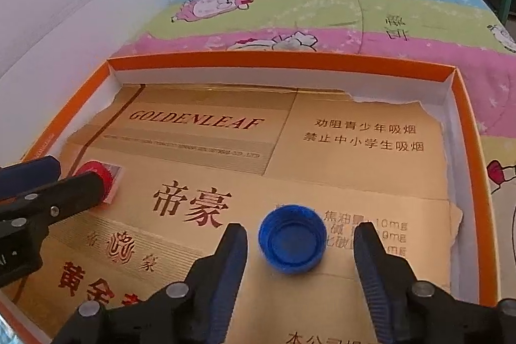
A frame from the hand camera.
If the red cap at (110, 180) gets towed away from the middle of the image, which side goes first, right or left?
Left

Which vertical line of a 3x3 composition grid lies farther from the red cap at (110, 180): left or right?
Right

